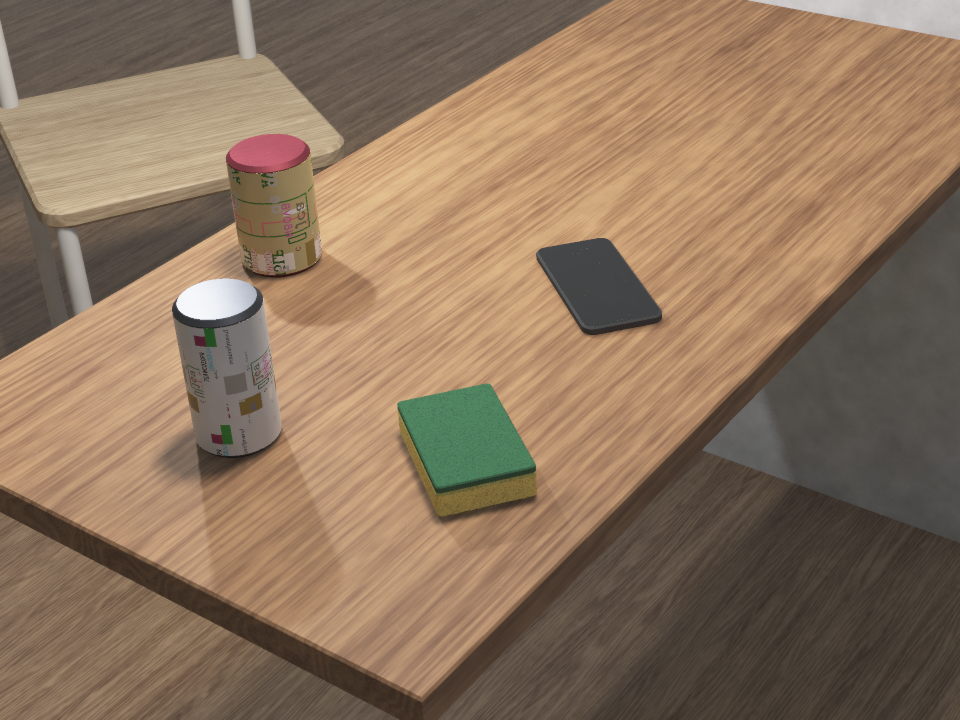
The distance from the camera to the spot at pixel column 243, row 322 is 1.11 metres.
Depth-wise, of the sponge near column 466, row 449 and the phone near column 598, row 286, the nearer is the sponge.
The extra depth of the spot at pixel column 512, row 138 over the spot at pixel column 310, row 265 is 0.22 metres.
The camera is separated from the can near column 227, row 367 by 1.12 metres.
